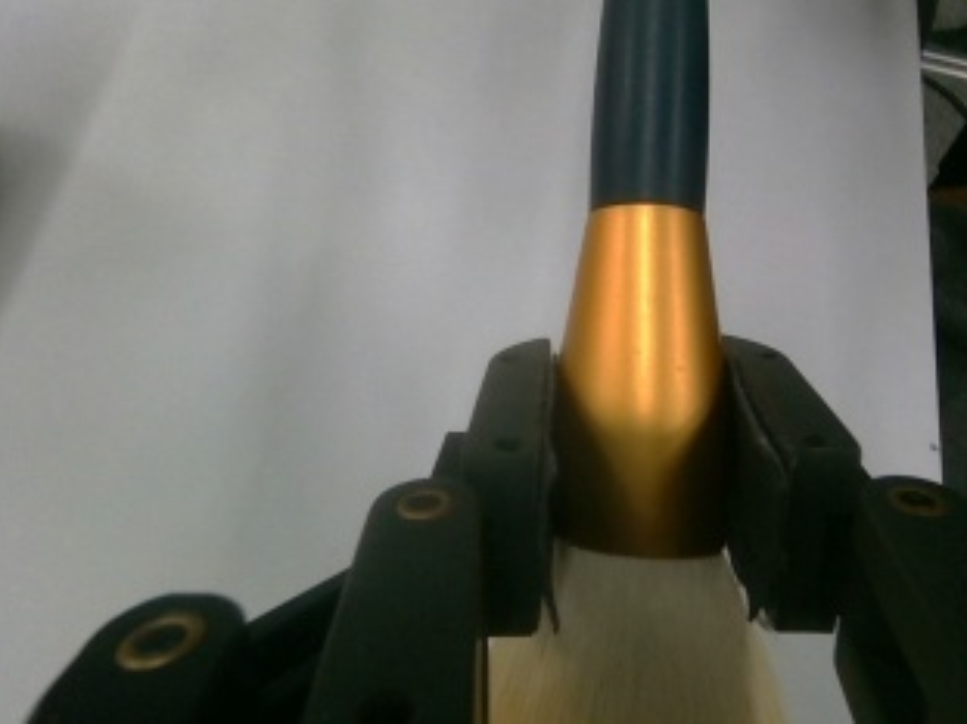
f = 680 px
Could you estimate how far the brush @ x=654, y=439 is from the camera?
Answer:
From where the picture was taken, the brush @ x=654, y=439 is about 7.5 cm away.
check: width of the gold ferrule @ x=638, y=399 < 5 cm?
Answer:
Yes.
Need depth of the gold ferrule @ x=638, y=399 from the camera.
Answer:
The gold ferrule @ x=638, y=399 lies at roughly 7.5 cm from the camera.
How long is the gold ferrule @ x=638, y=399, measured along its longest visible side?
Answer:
Tip to tip, the gold ferrule @ x=638, y=399 measures about 3.9 cm.
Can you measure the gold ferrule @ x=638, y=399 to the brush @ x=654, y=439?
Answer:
A straight line from the gold ferrule @ x=638, y=399 to the brush @ x=654, y=439 would be 0.5 cm long.
